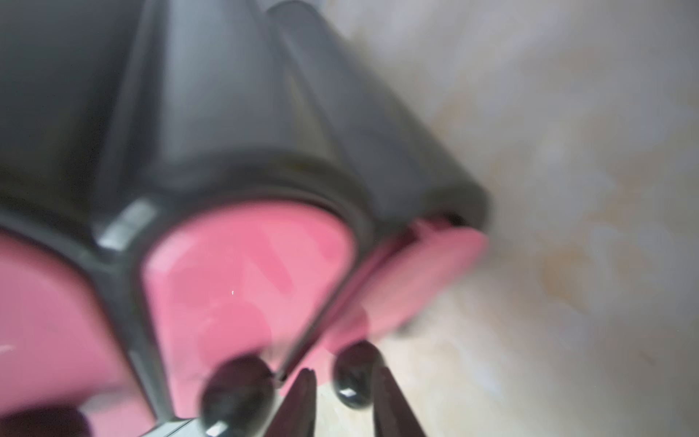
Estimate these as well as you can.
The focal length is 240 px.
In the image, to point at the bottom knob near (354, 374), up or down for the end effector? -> down
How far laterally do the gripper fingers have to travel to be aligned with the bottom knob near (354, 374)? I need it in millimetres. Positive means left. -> -4
